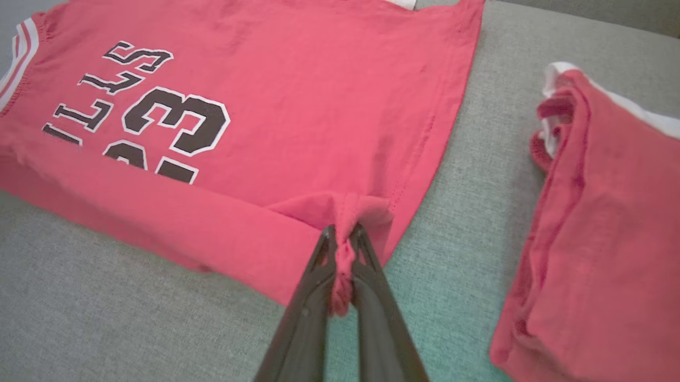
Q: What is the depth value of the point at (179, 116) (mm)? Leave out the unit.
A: 182
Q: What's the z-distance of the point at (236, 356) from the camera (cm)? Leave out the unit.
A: 13.6
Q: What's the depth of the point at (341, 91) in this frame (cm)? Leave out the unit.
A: 17.9
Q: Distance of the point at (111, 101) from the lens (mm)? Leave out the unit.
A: 194
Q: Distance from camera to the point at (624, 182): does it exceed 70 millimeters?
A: Yes
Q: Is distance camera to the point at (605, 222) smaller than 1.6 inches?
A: No
